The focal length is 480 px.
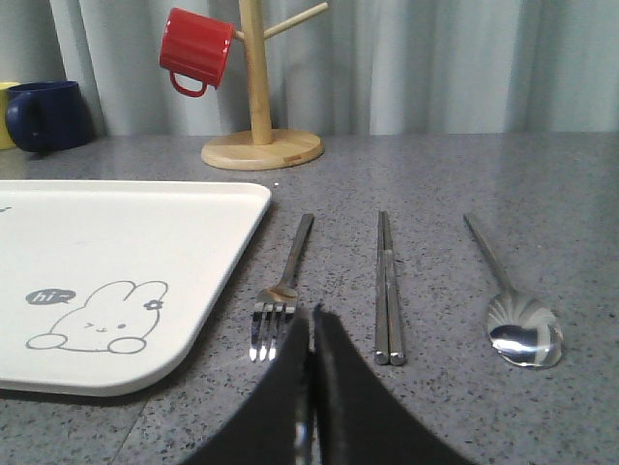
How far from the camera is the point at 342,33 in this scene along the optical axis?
0.619 metres

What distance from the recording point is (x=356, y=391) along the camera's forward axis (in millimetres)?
79

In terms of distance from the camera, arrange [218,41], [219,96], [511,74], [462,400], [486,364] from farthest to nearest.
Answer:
[219,96] → [511,74] → [218,41] → [486,364] → [462,400]

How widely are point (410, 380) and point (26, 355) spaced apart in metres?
0.201

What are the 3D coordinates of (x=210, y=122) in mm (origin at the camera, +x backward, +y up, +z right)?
(-681, 141, -137)

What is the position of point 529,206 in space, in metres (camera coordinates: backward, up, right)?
(-0.411, 0.012, 0.191)

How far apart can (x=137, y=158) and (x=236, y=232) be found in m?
0.268

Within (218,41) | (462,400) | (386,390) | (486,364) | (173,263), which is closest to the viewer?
(386,390)

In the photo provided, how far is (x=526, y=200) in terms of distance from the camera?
0.425 metres

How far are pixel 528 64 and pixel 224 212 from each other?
1.427 ft

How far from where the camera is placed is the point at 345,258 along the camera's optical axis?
1.117 feet

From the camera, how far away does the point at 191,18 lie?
0.497 meters

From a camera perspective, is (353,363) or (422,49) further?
(422,49)

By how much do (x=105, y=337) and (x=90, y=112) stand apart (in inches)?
20.63

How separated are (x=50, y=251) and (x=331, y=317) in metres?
0.321

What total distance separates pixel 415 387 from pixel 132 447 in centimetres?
12.7

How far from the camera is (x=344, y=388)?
3.17 inches

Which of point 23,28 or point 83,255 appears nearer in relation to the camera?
point 83,255

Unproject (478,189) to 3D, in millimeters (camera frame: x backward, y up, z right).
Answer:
(-451, 30, 162)

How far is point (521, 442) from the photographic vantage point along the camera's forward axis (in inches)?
7.70

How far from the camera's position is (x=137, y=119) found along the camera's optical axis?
70.3cm

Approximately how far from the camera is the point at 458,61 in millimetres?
609

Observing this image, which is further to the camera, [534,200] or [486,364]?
[534,200]
